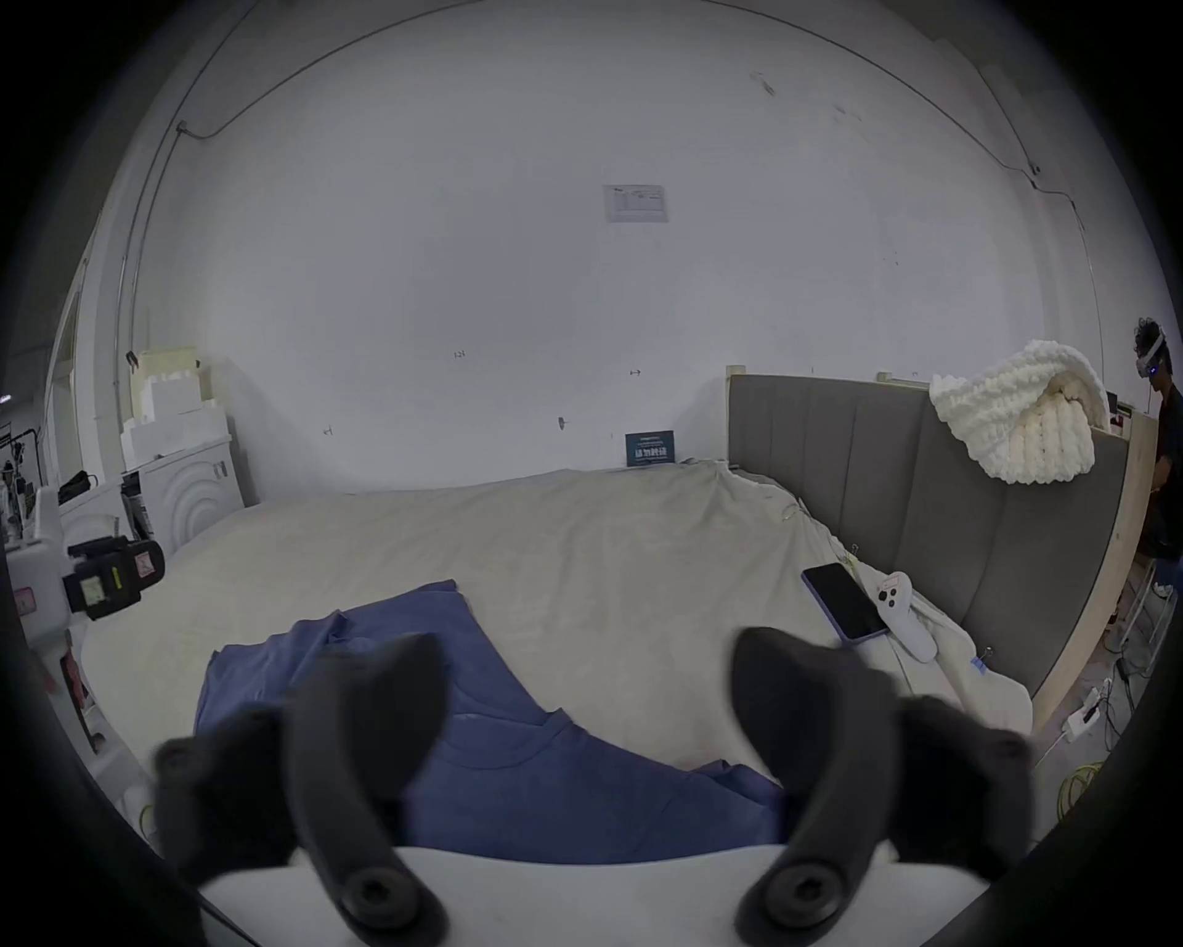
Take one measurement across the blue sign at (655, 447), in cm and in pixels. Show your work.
Actual size ≈ 17.4 cm
Endpoints: (626, 450), (673, 446)
Size in the image = √((673 − 626)² + (450 − 446)²) = 47 px
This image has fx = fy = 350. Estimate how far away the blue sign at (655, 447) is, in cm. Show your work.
Distance from the camera = focal length × actual size / size in the image = 350 × 17.4 / 47 = 129.6 cm
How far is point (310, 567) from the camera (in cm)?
60.6
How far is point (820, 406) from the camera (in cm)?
60.1
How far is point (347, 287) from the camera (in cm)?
102.2
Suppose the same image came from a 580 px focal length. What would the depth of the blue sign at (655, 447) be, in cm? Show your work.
Distance from the camera = focal length × actual size / size in the image = 580 × 17.4 / 47 = 214.7 cm
